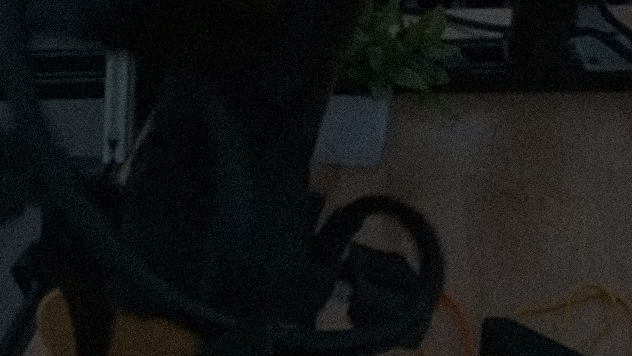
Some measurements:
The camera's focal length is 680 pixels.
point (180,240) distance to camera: 18.4 centimeters
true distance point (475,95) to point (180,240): 47.7 centimeters
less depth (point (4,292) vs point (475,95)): point (475,95)
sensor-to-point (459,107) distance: 60.2 centimeters
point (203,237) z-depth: 18.3 centimeters
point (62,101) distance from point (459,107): 38.5 centimeters
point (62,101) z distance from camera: 67.5 centimeters
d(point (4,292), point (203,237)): 158.8 centimeters
